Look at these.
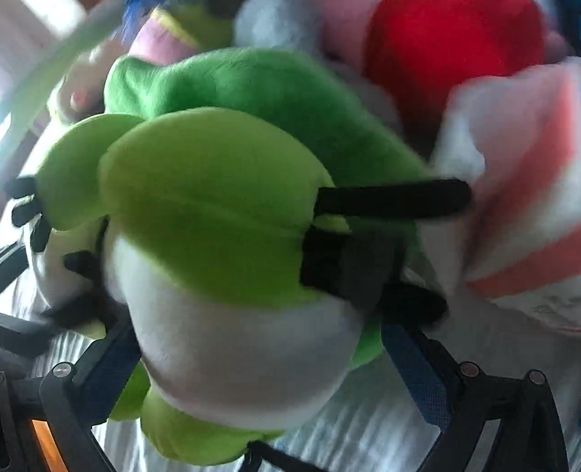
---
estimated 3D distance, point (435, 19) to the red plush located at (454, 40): 1.6 centimetres.
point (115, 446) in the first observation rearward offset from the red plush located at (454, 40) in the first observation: 5.6 centimetres.
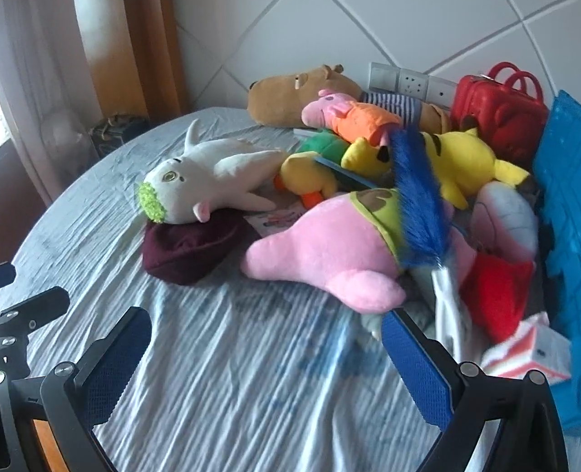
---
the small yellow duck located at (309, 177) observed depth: 44.1 centimetres.
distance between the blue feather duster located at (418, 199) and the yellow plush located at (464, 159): 23.6 centimetres.
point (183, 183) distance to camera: 38.6 centimetres.
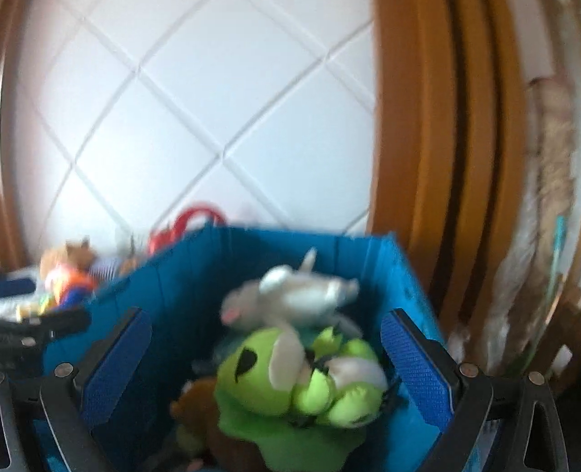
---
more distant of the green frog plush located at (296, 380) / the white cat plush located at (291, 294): The white cat plush.
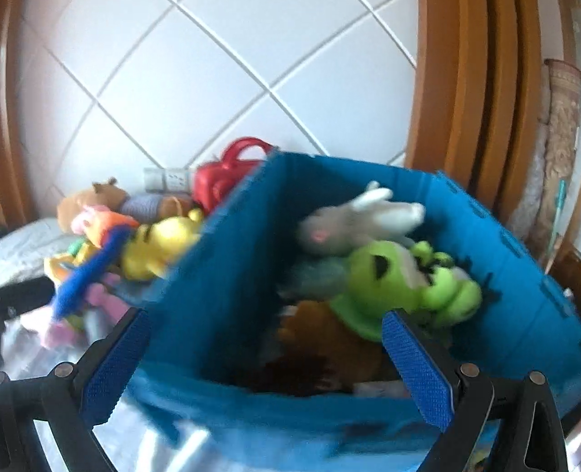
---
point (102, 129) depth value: 76.0 centimetres.
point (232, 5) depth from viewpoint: 60.4 centimetres.
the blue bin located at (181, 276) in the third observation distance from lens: 46.7 centimetres.
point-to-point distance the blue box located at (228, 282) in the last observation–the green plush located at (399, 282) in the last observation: 20.3 centimetres.
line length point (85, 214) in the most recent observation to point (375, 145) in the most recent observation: 88.2 centimetres.
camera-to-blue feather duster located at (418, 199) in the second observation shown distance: 28.0 centimetres.
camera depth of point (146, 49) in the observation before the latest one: 66.9 centimetres.
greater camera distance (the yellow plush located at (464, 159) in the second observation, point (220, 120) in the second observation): Point (220, 120) in the second observation.
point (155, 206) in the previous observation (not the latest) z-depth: 84.3 centimetres.
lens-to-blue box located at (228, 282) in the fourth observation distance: 29.8 centimetres.
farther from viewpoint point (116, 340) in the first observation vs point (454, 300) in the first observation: Point (454, 300) in the first observation.
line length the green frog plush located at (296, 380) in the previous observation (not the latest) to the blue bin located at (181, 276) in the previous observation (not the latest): 28.3 centimetres.
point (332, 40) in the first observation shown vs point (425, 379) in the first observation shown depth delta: 5.3 centimetres.
